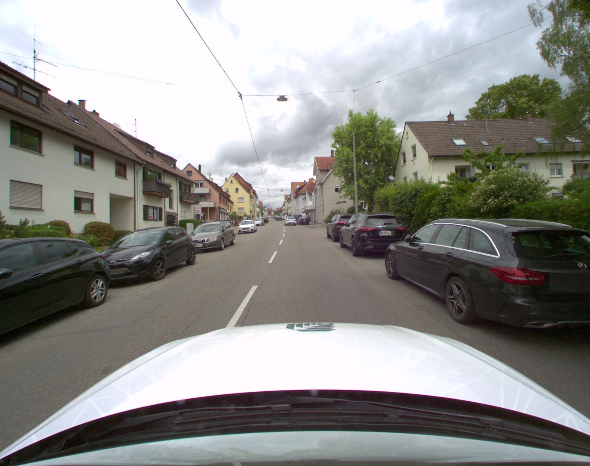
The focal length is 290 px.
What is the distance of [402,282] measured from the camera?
20.9ft

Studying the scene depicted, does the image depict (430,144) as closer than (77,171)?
No

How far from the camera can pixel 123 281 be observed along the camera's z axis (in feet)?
27.2

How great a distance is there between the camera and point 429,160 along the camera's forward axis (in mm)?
25946

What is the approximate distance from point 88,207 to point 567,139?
32.7m

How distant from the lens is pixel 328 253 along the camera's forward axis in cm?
1136

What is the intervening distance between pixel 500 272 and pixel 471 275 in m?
0.40

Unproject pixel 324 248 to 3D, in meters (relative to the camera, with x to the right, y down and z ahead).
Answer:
(1.35, 0.65, 12.98)

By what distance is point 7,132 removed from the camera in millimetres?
13215

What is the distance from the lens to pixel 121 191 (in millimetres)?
21739

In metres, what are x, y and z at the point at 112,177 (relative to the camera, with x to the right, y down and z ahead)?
(-12.66, -3.86, 20.75)

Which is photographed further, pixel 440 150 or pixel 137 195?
pixel 440 150

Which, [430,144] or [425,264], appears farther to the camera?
[430,144]

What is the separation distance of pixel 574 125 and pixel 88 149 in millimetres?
32360

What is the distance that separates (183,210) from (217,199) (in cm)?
2747

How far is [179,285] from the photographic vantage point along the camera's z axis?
708cm

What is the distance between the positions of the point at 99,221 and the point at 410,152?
27814 mm

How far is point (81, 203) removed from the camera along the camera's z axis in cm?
1805

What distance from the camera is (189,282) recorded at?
7.28m

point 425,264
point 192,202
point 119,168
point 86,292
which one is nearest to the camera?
point 425,264

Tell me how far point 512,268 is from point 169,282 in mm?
7139

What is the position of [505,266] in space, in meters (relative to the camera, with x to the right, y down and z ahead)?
(2.52, 0.40, 3.44)

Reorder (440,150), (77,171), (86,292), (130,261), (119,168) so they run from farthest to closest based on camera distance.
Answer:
(440,150)
(119,168)
(77,171)
(130,261)
(86,292)
